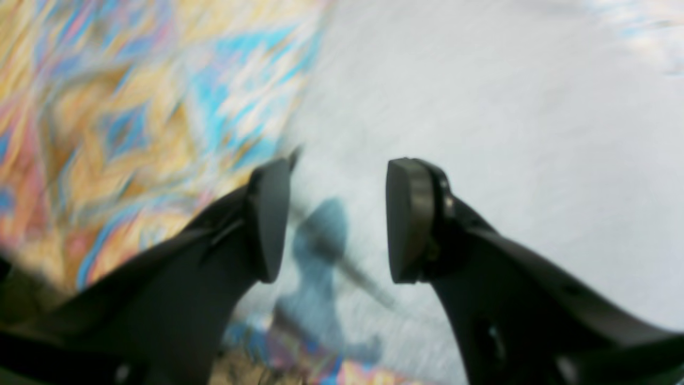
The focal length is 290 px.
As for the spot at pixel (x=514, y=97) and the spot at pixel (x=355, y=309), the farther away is the spot at pixel (x=514, y=97).
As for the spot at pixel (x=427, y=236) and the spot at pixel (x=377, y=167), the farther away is the spot at pixel (x=377, y=167).
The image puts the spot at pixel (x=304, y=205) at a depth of 19.8 centimetres.
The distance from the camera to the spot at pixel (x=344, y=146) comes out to 20.8 centimetres.
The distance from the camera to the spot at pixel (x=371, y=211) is 20.7 centimetres.
